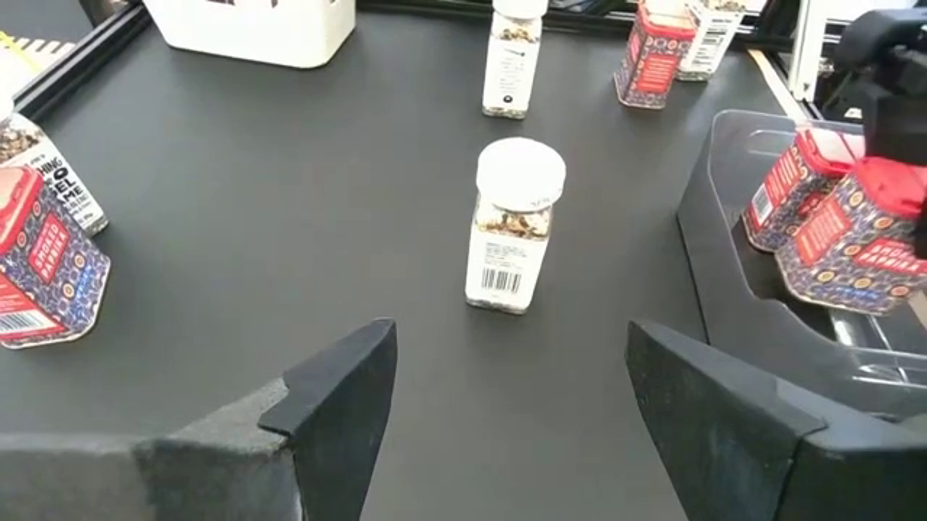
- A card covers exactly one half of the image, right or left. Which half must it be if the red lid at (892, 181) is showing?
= left
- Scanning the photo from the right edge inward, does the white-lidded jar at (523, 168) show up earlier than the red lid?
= no
